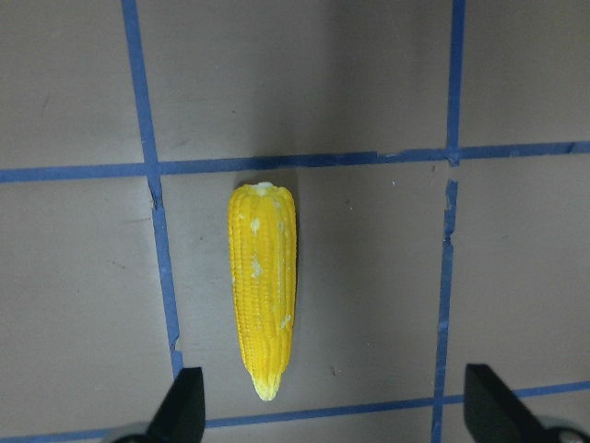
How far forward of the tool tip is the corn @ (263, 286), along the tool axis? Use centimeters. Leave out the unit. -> 15.8
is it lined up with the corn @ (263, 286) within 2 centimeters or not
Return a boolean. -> False
